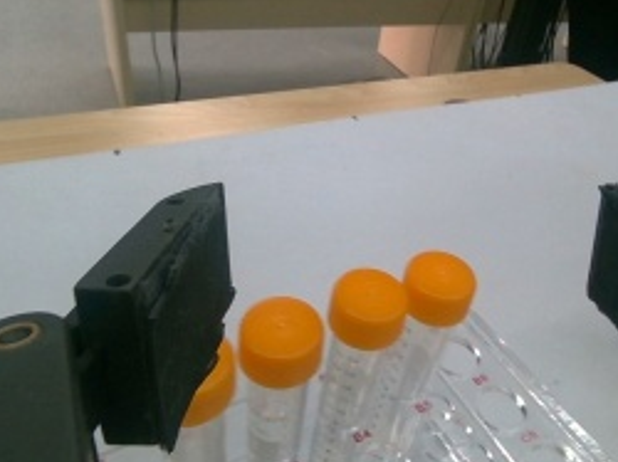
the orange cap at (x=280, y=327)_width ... 0.8 inches
